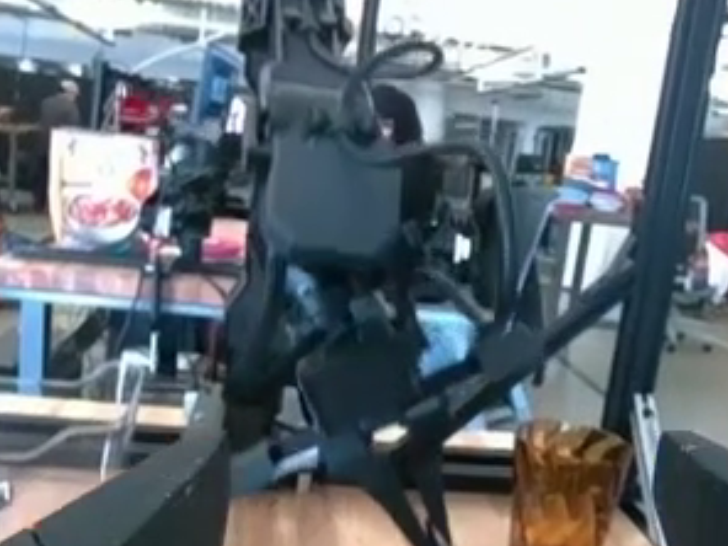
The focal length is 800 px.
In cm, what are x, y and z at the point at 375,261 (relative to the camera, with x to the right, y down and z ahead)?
(0.5, -0.4, 36.2)

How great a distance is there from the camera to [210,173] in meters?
1.99

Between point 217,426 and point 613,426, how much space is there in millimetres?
389

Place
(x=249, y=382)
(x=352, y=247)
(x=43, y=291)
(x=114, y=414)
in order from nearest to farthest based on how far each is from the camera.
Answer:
(x=352, y=247) < (x=249, y=382) < (x=114, y=414) < (x=43, y=291)

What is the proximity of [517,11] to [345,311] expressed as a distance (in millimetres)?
4643

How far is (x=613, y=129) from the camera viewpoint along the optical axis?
4664 millimetres

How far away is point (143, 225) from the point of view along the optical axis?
1959 mm

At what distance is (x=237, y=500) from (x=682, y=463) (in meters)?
0.64

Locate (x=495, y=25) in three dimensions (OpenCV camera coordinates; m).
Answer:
(0.767, -1.425, 4.711)

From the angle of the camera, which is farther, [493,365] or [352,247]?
[493,365]

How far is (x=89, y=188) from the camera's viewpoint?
195.8 cm

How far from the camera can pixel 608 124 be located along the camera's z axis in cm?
466.8

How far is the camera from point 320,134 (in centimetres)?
36.4

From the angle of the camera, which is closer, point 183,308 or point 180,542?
point 180,542

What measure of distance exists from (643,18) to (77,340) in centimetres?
380.9

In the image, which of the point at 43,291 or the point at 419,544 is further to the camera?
the point at 43,291

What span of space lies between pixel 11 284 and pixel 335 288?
62.05 inches

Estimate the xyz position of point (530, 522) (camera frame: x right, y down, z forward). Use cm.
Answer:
(13.0, 19.5, 60.6)

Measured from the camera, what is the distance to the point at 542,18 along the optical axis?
467.4 cm

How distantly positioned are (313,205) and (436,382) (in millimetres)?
118

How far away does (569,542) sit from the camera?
59.5 centimetres

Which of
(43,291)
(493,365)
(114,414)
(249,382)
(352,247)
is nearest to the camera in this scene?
(352,247)

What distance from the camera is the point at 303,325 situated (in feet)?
1.31
